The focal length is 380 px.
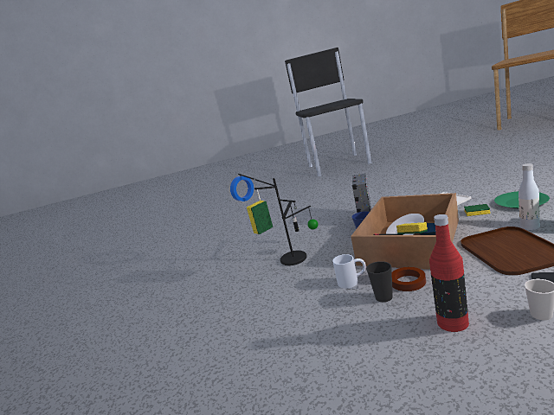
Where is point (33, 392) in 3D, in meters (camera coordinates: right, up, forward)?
(-0.730, -0.554, 1.129)

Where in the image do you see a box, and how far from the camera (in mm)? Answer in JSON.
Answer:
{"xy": [361, 193], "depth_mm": 1654}

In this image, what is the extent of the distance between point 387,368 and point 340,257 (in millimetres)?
457

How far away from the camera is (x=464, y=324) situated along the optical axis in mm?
945

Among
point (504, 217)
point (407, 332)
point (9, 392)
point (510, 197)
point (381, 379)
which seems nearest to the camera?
point (381, 379)

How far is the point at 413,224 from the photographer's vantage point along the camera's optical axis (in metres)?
1.328

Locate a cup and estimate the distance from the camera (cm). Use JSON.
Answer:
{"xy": [540, 301], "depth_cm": 89.6}

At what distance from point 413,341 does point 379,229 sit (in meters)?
0.684

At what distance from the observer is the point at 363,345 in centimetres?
98.2

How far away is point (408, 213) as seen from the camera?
5.307 ft

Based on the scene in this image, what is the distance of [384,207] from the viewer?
1.659 metres

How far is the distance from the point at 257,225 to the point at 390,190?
1.002 meters

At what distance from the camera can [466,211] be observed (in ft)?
5.097

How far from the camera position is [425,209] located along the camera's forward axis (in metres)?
1.574

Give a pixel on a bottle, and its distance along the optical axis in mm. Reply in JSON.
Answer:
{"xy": [447, 280], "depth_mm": 906}

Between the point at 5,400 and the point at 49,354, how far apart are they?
0.201 meters

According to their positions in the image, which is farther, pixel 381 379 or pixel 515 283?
pixel 515 283

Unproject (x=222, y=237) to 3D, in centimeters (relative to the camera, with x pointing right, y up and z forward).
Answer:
(-29.4, -16.0, 201.5)

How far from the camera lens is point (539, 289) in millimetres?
940

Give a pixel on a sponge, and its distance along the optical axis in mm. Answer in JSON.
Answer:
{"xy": [477, 209], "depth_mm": 1533}

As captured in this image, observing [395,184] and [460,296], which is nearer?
[460,296]
